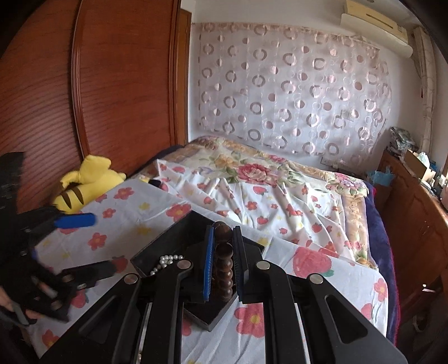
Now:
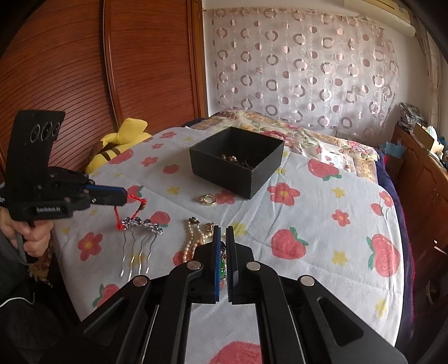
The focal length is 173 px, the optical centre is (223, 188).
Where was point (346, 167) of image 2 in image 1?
[334, 208]
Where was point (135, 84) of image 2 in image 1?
[103, 109]
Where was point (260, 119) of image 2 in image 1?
[241, 149]
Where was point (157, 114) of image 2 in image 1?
[128, 143]
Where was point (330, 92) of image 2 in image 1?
[318, 117]
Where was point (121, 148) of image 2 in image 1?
[83, 189]
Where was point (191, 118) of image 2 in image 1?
[167, 146]
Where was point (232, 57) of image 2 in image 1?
[216, 76]
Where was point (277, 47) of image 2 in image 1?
[264, 67]
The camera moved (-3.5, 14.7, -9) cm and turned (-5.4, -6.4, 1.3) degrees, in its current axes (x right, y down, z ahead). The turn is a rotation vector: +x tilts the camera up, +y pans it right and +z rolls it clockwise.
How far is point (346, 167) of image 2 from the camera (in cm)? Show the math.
In image 1: (334, 208)
Lens distortion: too large to triangulate
Depth by eye: about 80.2 cm
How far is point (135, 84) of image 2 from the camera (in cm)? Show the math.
In image 1: (103, 109)
Lens distortion: too large to triangulate
Depth by eye: about 76.7 cm
